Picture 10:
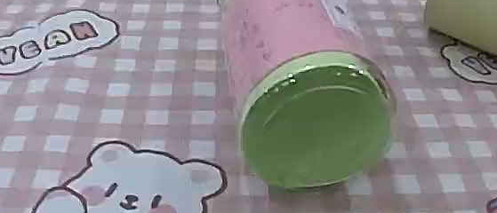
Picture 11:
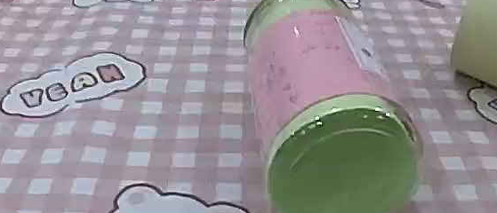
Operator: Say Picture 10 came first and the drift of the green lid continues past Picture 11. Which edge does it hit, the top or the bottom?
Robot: The bottom
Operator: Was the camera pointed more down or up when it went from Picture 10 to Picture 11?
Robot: Up
